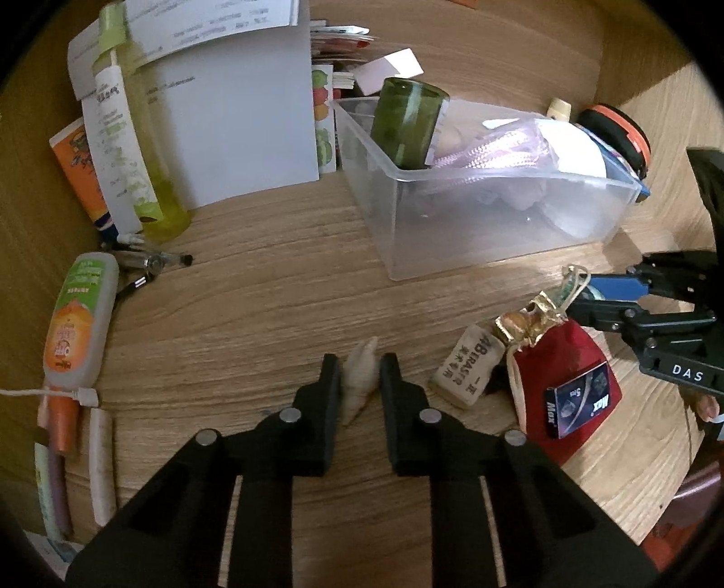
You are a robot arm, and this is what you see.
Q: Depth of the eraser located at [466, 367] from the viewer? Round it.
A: Around 5 inches.
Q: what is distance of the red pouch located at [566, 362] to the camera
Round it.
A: Around 4 inches.
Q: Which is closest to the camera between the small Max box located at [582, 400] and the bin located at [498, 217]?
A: The small Max box.
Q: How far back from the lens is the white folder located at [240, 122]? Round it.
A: Around 7 inches.
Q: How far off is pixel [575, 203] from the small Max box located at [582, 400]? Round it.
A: Around 5 inches.
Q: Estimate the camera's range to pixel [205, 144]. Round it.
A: Around 7 inches.
